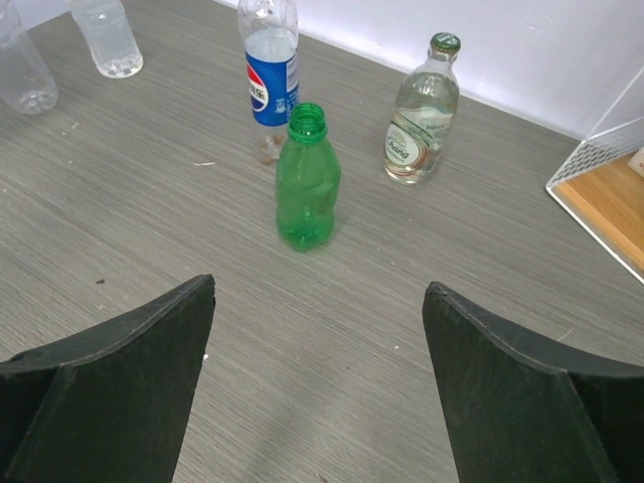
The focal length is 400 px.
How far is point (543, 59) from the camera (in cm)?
53.8
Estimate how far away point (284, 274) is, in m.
0.400
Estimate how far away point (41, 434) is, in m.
0.062
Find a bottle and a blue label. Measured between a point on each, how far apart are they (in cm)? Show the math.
Bottle: pixel (428, 95), depth ≈ 38.5 cm
Blue label: pixel (274, 86), depth ≈ 38.6 cm
Offset across the image ≈ 15.2 cm
Depth offset = 38.6 - 38.5 = 0.1 cm
Distance = sqrt(offset across the image^2 + depth offset^2) = sqrt(15.2^2 + 0.1^2) = 15.2 cm
